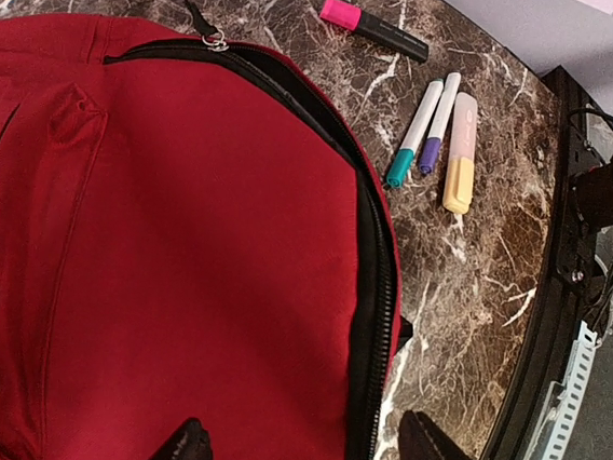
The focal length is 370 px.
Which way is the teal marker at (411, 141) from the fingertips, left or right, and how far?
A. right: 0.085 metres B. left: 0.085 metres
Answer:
A
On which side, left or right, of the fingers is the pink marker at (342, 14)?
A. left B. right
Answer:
B
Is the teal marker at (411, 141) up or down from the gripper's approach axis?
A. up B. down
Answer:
A
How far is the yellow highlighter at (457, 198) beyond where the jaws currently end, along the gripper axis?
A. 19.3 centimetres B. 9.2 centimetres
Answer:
A
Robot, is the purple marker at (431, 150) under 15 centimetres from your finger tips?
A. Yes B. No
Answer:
B
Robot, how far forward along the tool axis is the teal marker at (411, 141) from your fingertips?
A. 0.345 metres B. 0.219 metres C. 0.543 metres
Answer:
B
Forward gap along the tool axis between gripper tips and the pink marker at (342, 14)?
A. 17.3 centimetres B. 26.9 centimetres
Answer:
B
